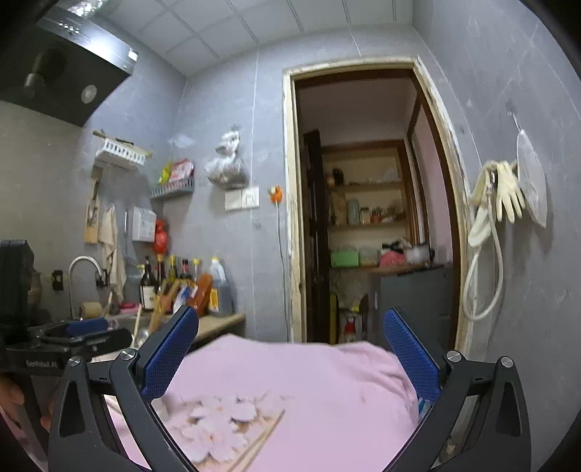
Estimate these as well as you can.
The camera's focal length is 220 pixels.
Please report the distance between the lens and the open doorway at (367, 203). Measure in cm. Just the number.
210.4
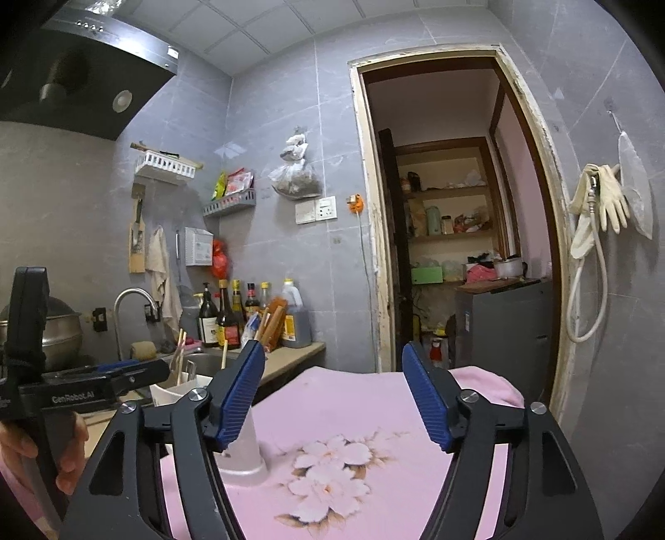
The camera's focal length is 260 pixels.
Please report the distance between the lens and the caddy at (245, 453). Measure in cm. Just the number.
23.8
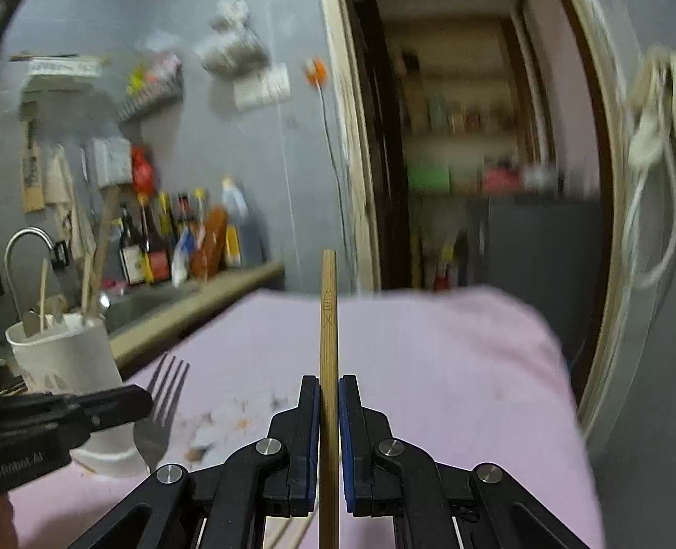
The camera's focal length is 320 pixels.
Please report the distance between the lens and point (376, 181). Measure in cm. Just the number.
86.2
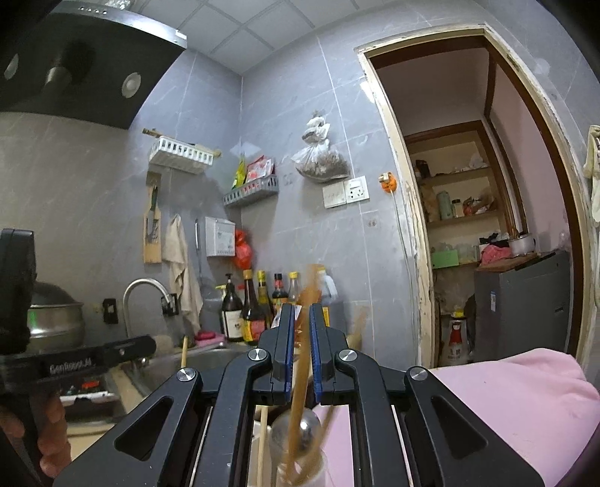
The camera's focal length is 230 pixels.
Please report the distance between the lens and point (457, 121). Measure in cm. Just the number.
146.6
